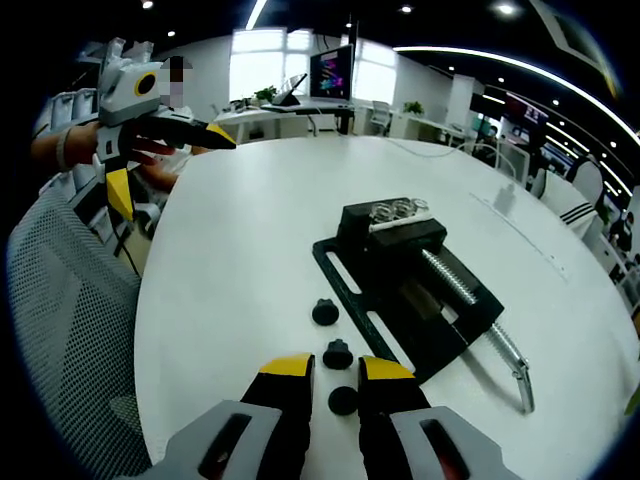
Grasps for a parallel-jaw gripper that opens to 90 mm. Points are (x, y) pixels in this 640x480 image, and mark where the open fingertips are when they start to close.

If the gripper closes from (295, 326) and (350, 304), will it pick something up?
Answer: No

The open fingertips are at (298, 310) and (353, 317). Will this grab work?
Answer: Yes

